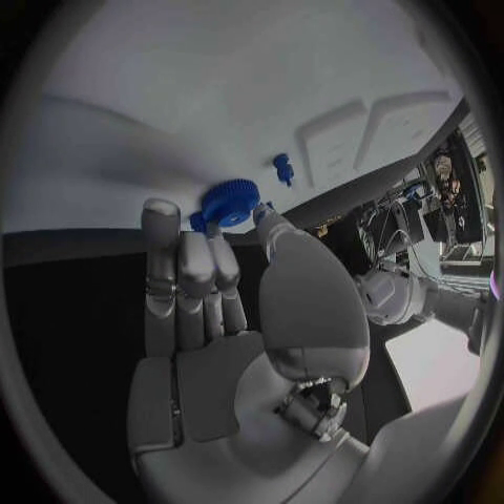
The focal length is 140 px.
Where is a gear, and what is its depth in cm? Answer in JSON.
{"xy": [229, 203], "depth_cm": 12.5}
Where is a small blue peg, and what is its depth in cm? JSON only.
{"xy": [281, 164], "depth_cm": 10.2}
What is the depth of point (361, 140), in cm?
9.0
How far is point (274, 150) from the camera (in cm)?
9.6
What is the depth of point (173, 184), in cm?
9.2
